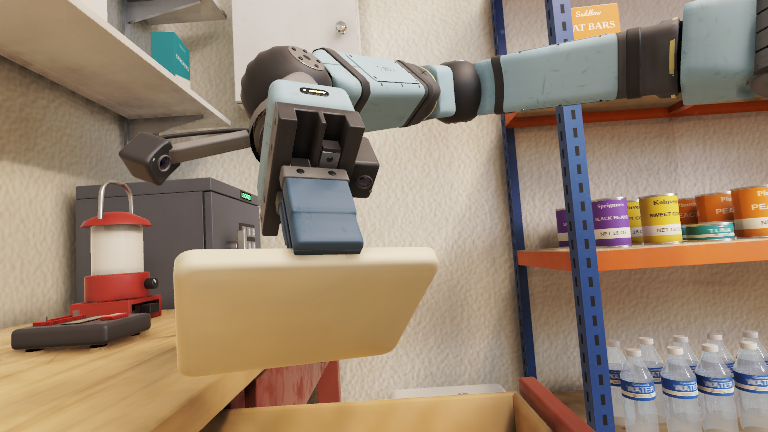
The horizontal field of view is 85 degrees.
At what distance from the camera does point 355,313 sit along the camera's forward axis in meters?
0.270

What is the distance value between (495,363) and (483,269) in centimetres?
28.3

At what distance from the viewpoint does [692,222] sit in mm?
1124

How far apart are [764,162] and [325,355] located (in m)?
1.605

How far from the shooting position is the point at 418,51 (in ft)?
4.429

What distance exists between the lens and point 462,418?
16.03 inches

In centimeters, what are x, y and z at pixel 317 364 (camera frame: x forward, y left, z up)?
(83.2, 13.1, -29.3)

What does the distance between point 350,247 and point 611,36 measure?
486 millimetres

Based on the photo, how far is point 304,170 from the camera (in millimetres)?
260

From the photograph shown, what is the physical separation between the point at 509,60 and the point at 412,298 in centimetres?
45.4

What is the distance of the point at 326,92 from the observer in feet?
0.899

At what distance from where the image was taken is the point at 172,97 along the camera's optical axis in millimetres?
1033

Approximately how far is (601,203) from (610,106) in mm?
502

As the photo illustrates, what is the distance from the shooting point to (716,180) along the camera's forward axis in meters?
1.303

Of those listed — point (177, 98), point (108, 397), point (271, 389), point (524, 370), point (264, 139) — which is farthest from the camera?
point (524, 370)

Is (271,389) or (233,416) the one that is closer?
(233,416)

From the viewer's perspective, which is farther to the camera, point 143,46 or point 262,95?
point 143,46

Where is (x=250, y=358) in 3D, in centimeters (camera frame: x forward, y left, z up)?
(27.2, 8.6, -9.2)

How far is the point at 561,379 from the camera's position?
49.72 inches

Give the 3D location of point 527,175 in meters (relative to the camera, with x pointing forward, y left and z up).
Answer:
(1.313, -0.447, 0.126)

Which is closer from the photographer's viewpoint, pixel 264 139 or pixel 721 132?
pixel 264 139

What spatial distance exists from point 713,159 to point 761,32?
105.9 cm

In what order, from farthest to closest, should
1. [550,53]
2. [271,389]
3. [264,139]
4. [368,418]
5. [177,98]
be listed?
[177,98] > [550,53] > [271,389] > [368,418] > [264,139]
